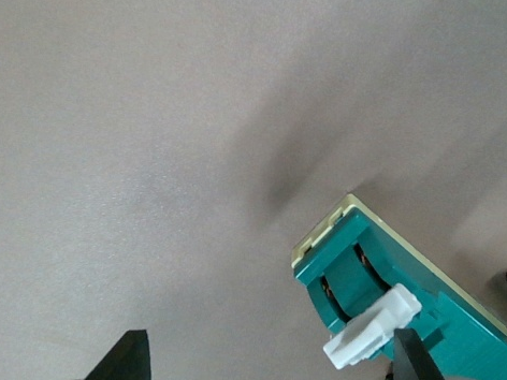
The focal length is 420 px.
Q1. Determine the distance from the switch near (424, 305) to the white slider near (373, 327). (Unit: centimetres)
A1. 2.8 cm or so.

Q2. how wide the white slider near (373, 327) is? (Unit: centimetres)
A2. About 1.4 cm, judging by the image.

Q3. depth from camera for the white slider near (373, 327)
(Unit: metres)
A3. It's 0.158 m away.

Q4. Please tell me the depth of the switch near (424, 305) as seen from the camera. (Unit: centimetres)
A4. It's about 17.2 cm away.

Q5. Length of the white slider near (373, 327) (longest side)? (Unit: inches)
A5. I'd guess 1.7 in.

